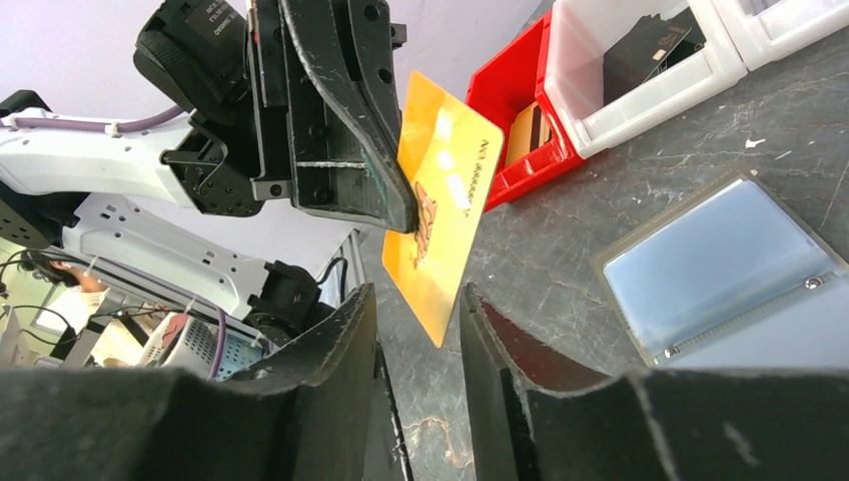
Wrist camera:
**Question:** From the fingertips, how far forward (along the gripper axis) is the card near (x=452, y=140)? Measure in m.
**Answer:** 0.031

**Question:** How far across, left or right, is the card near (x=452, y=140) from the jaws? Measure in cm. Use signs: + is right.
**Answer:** +1.1

